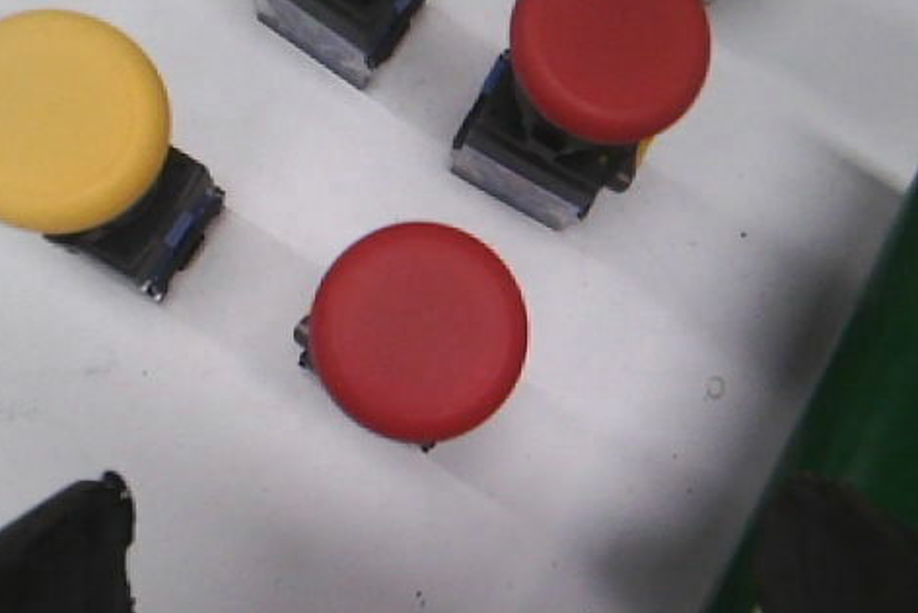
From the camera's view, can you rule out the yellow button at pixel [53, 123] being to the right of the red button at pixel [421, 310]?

yes

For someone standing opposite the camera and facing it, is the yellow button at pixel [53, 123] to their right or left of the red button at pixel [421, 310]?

right

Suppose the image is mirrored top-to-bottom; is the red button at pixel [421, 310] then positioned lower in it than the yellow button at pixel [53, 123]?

no

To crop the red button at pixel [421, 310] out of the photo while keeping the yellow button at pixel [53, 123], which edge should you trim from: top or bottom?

bottom

